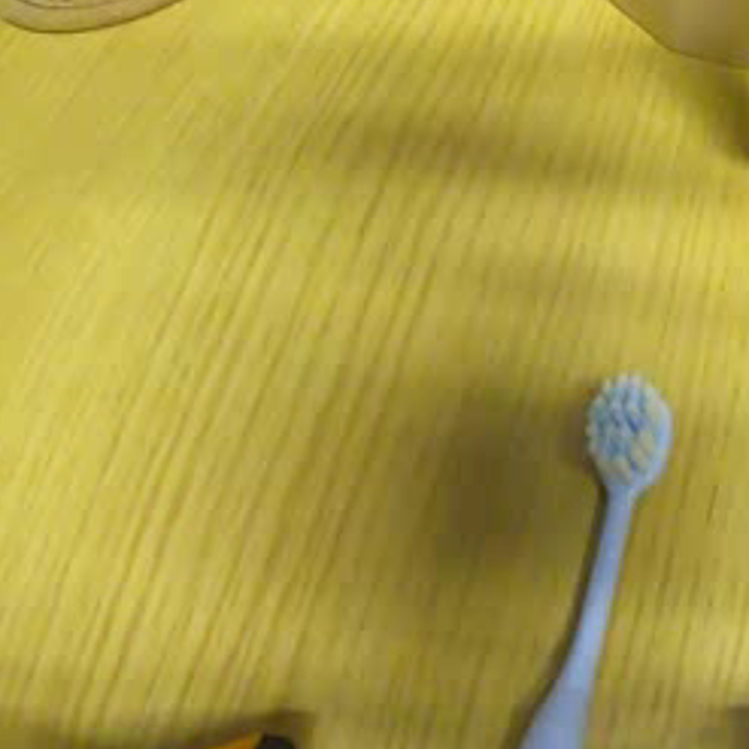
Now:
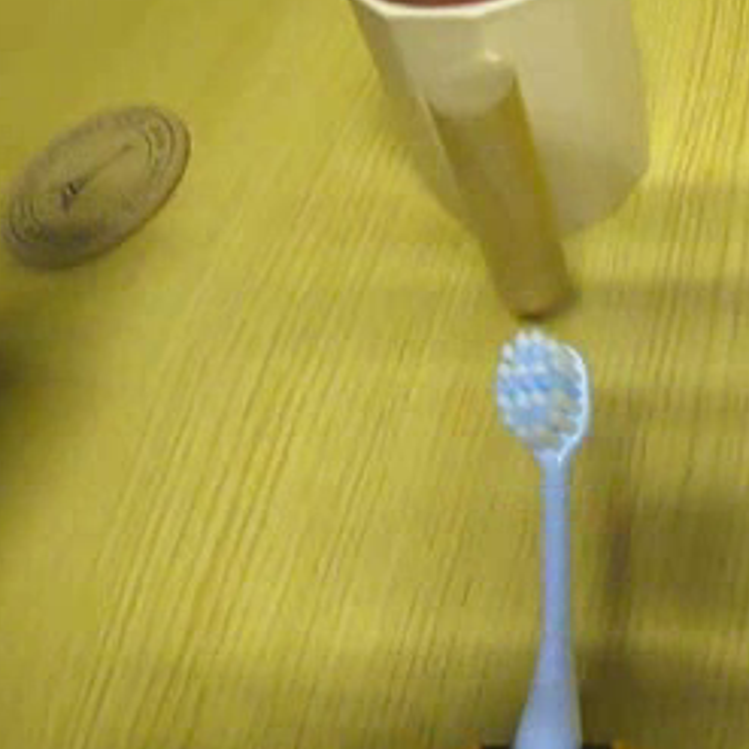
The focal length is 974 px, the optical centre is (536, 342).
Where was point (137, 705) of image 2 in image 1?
[170, 655]
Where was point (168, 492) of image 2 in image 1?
[226, 332]
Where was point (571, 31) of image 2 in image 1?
out of view
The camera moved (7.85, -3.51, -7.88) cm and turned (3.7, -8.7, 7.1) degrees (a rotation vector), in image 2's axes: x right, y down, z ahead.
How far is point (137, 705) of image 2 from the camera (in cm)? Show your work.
Match in image 1: (170, 655)
Lens distortion: too large to triangulate
Depth ≈ 23.7 cm
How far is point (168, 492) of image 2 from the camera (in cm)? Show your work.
Match in image 1: (226, 332)
Lens distortion: too large to triangulate
Depth ≈ 27.5 cm
